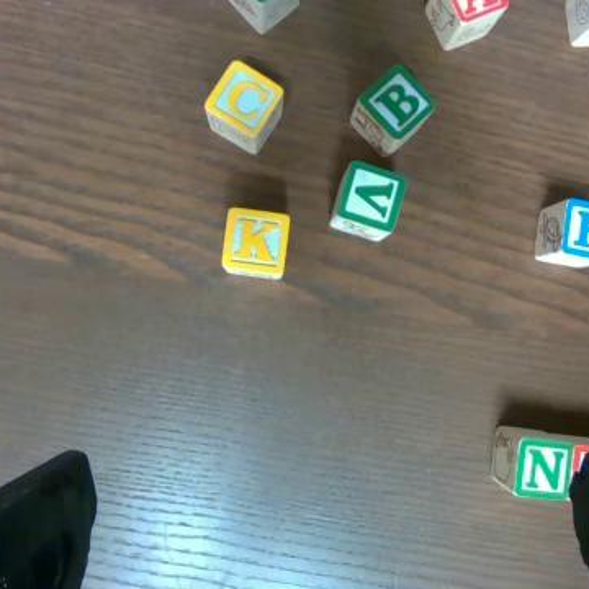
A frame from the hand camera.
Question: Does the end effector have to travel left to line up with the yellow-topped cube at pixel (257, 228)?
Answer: yes

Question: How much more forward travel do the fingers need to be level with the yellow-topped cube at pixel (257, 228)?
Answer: 176 mm

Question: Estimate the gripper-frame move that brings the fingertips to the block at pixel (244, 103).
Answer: 41 mm to the left, then 42 mm up, then 206 mm forward

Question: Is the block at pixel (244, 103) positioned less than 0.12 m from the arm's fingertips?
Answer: no

